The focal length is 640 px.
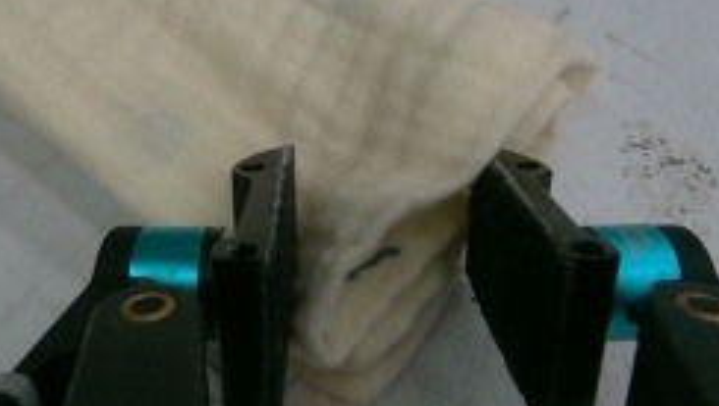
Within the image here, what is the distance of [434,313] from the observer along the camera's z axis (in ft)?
0.31

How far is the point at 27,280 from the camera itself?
109 millimetres

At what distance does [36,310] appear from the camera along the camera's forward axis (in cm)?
10.7

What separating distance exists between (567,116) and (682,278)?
0.06 meters

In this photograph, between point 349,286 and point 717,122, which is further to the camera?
point 717,122

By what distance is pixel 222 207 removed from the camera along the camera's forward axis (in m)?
0.10

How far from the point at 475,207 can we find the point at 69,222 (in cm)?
7.3

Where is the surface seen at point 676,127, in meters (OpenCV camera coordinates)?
(0.062, -0.015, 0.129)

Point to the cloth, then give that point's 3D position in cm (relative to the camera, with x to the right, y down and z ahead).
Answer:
(139,19), at (-3.8, -3.2, 10.8)

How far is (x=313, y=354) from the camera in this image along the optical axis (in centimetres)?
8.6

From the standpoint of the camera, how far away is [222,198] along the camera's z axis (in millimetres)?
96

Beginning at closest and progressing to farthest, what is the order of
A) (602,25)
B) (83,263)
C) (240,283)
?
(240,283), (83,263), (602,25)

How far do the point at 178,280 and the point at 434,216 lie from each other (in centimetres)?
3.8

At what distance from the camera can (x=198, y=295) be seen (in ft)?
0.24

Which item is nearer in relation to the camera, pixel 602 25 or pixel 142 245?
pixel 142 245

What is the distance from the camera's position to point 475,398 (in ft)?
0.34

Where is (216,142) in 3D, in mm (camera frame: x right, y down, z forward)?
(-22, -9, 98)

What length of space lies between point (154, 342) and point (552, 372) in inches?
1.68
